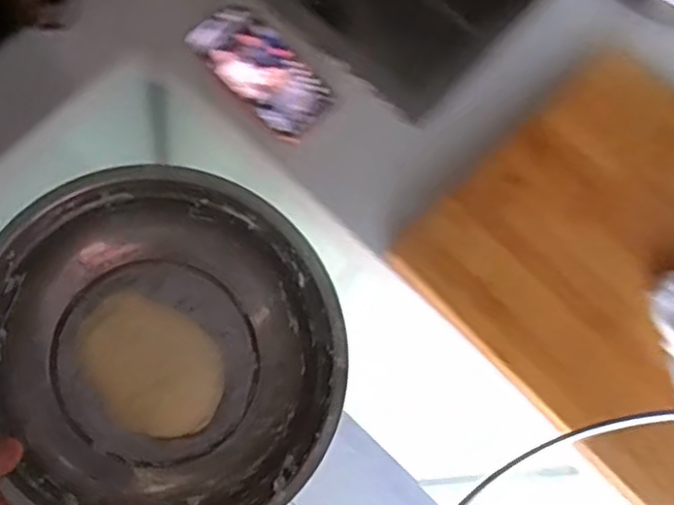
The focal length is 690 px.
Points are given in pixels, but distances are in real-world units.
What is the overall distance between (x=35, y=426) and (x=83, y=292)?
9.9cm

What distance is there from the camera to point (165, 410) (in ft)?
1.372

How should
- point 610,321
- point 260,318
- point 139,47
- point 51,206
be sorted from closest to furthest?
1. point 51,206
2. point 260,318
3. point 610,321
4. point 139,47

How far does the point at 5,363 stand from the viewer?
0.421 meters

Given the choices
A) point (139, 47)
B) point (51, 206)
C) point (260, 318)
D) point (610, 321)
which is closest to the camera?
point (51, 206)

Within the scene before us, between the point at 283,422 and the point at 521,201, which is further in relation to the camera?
the point at 521,201

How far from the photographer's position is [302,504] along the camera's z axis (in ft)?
4.504

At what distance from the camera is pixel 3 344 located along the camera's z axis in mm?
422

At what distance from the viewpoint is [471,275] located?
0.704 m

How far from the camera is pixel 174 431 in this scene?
419mm

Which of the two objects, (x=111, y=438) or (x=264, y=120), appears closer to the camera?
(x=111, y=438)

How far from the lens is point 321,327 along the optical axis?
456 millimetres

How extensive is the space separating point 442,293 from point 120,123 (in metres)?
0.474

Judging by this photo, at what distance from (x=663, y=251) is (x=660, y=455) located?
20.6 cm

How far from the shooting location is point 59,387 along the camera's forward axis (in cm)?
44.5

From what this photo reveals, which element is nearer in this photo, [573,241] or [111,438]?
[111,438]

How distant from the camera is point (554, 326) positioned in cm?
70.1

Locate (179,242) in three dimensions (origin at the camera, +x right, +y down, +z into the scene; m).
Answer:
(-0.112, -0.007, 0.483)

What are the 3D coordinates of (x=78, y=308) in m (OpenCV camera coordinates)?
(-0.181, 0.038, 0.462)

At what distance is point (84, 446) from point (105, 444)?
0.048 ft

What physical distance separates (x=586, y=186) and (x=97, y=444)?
539mm

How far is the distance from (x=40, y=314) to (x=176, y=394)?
0.113m

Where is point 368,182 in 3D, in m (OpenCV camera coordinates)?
(0.028, -0.071, 0.754)
